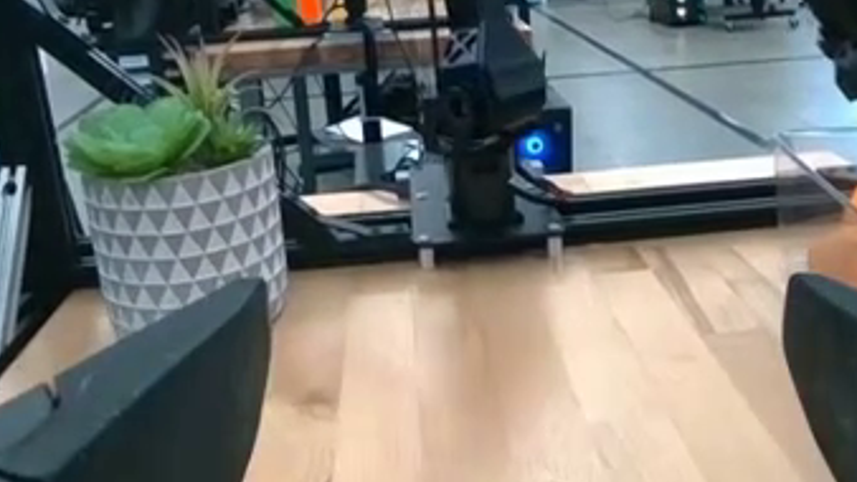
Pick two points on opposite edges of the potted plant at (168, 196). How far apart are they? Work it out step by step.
Actual size ~ 12.4 cm
Opposite edges: (87, 217), (272, 170)
Apparent size = sqrt((272 - 87)**2 + (217 - 170)**2) = 191 px
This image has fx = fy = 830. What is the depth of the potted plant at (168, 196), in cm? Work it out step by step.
Depth = focal length * actual size / apparent size = 830 * 12.4 / 191 = 53.9 cm
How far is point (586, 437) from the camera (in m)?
0.448
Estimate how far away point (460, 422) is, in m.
0.468
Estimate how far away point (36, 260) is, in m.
0.648
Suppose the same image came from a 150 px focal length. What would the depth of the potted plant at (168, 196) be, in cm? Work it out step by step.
Depth = focal length * actual size / apparent size = 150 * 12.4 / 191 = 9.7 cm
